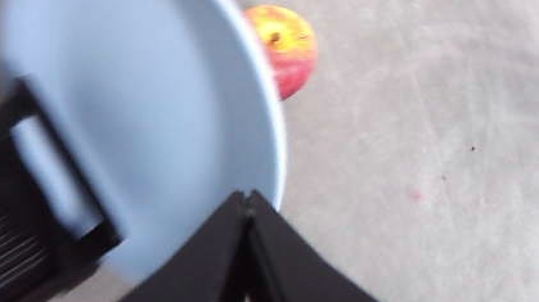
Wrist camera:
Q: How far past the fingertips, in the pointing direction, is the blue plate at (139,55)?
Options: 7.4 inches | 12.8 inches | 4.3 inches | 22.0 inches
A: 7.4 inches
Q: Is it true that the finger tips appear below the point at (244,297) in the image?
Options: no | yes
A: no
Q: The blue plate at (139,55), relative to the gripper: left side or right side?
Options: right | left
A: left
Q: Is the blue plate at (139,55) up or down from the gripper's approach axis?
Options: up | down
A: down
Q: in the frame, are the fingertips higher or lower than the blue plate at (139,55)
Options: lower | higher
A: lower
